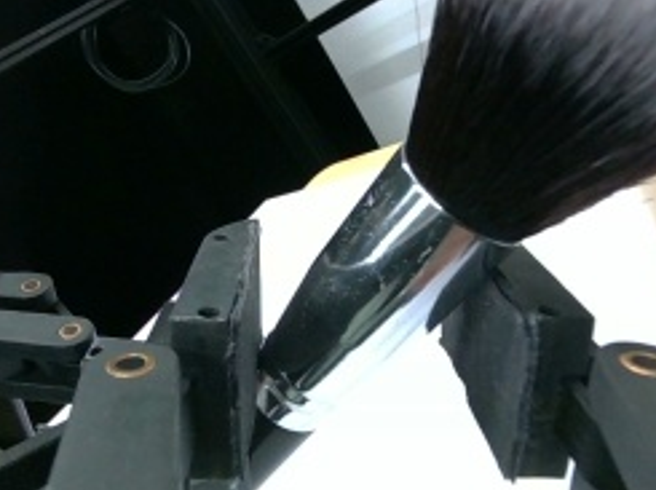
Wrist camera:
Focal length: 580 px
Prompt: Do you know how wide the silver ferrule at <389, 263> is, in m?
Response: 0.017 m

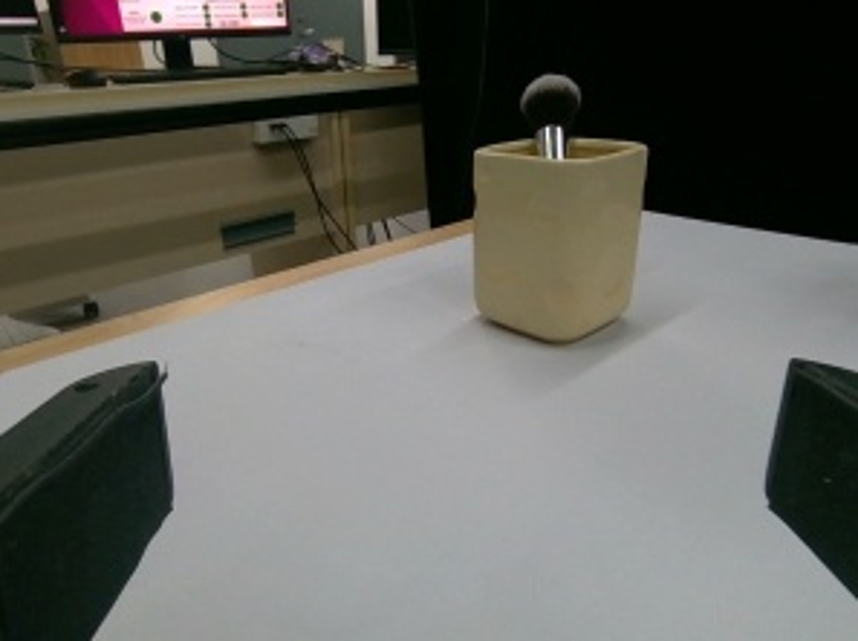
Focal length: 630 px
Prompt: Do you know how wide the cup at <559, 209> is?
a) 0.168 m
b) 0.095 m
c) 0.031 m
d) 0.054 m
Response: b

